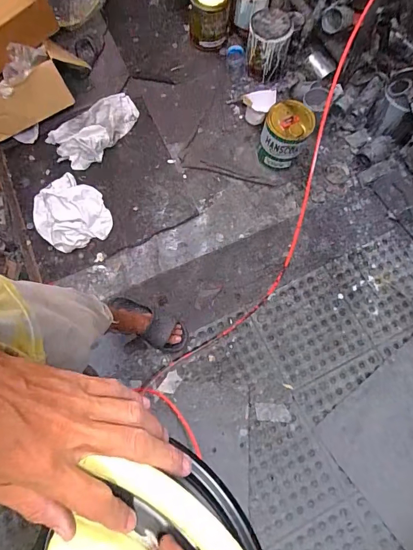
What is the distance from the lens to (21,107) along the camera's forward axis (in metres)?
1.35

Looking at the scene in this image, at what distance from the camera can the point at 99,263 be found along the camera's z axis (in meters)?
1.31

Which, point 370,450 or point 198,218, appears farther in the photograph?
point 198,218

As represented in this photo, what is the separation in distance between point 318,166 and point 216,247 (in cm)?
50.5

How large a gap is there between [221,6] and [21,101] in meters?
0.84

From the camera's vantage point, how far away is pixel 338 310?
125.6 cm

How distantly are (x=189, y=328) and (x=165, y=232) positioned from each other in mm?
338

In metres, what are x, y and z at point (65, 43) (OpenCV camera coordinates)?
(-0.583, -0.959, 1.478)

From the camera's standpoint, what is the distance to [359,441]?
115.5cm

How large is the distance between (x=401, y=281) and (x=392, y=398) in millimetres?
366

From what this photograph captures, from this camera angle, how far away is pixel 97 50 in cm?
143.4

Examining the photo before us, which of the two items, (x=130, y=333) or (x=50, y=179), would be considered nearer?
(x=130, y=333)

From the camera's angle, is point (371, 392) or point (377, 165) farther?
point (377, 165)

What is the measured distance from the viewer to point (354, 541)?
3.635 ft

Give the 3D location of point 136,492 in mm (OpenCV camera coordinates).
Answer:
(-50, 152, 289)

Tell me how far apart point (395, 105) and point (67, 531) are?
1408 millimetres

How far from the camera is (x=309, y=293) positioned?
126.9 centimetres

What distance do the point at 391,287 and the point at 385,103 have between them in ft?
2.05

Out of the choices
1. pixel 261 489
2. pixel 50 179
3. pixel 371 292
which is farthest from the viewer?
pixel 50 179

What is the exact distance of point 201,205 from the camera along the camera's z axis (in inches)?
53.16

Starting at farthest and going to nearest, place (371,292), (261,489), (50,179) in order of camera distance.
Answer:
1. (50,179)
2. (371,292)
3. (261,489)

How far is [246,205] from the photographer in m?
1.36

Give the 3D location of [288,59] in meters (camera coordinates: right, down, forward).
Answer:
(0.324, -0.850, 1.428)
